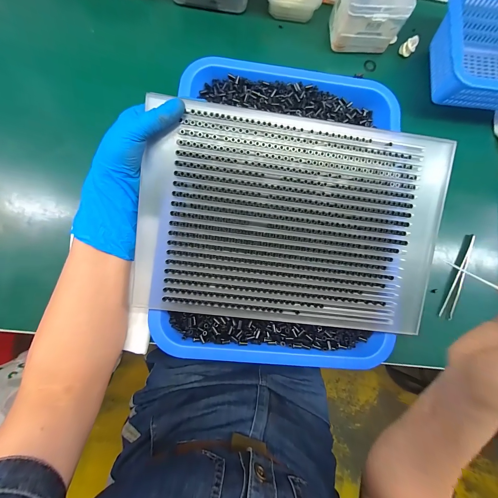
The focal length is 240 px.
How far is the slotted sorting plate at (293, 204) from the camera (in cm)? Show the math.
Edge pixels: (139, 199), (435, 245)
Physical size across the view ~ 33.7 cm
Size in pixels = sqrt((435 - 139)**2 + (245 - 199)**2) = 300 px
Depth = focal length * physical size / size in pixels = 240 * 33.7 / 300 = 27.0 cm
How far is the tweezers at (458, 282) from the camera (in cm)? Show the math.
Edge pixels: (467, 235), (444, 318)
Physical size across the view ~ 12.2 cm
Size in pixels = sqrt((467 - 444)**2 + (318 - 235)**2) = 86 px
Depth = focal length * physical size / size in pixels = 240 * 12.2 / 86 = 34.0 cm
